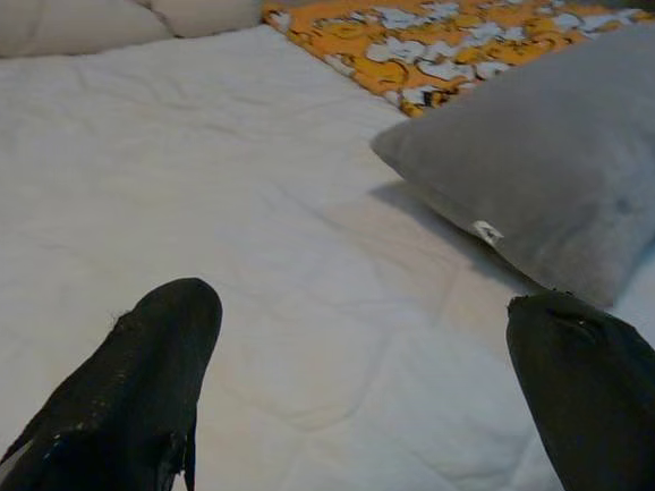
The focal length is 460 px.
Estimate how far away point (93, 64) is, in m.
0.90
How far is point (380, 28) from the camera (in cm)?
101.1
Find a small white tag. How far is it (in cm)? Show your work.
Position in the image: (490, 235)
Opposite edges: (477, 221), (497, 241)
Span in pixels = sqrt((497 - 477)**2 + (241 - 221)**2) = 28 px
True span ~ 2.4 cm
Depth = focal length * true span / span in pixels = 460 * 2.4 / 28 = 39.4 cm
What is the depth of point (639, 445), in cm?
6.3
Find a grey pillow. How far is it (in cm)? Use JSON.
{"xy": [555, 161], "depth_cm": 35.7}
